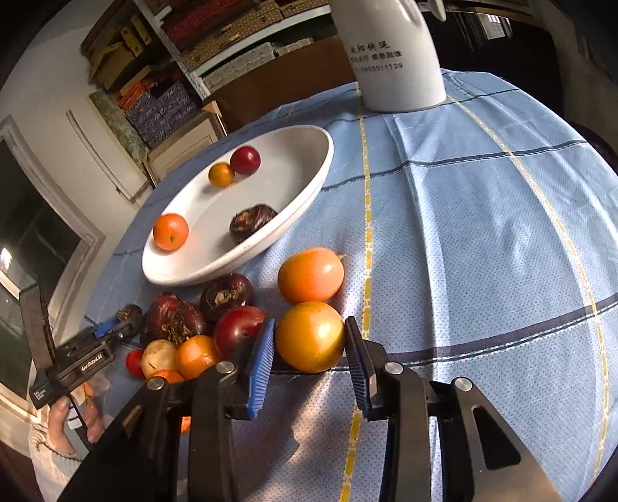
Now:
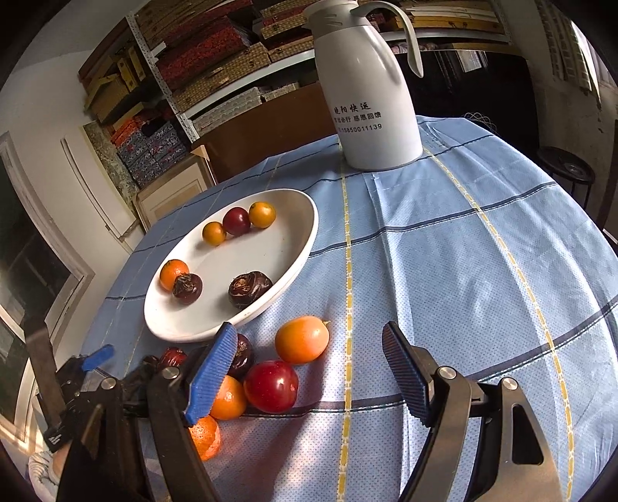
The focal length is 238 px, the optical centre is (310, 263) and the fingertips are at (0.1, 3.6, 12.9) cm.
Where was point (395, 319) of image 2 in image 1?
[422, 259]
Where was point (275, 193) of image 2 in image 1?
[287, 131]
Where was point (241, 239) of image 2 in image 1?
[250, 178]
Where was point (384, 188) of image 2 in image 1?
[406, 127]
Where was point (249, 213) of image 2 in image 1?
[259, 151]
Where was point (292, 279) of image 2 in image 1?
[301, 210]
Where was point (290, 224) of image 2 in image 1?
[301, 158]
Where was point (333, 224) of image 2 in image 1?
[350, 159]
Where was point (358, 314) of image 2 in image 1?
[379, 251]
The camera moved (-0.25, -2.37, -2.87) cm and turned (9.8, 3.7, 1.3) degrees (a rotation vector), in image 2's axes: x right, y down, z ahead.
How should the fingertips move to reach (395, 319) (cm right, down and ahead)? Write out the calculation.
Match in image 1: (422, 259)
Lens distortion: too large to triangulate
Depth ≈ 16.8 cm
Right of the camera ≈ 6.4 cm
Down from the camera ≈ 4.3 cm
Offset = (right, down, depth) − fingertips = (6.4, 4.3, 16.8) − (0.1, 3.6, 12.9) = (6.3, 0.7, 3.9) cm
Between the fingers? no
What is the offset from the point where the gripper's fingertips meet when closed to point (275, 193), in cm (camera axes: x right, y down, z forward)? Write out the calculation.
Match in image 1: (287, 131)
Lens distortion: too large to triangulate
Depth ≈ 33.5 cm
Right of the camera ≈ -5.1 cm
Down from the camera ≈ -10.2 cm
Offset = (right, down, depth) − fingertips = (-5.1, -10.2, 33.5) − (0.1, 3.6, 12.9) = (-5.2, -13.8, 20.6) cm
Between the fingers? no
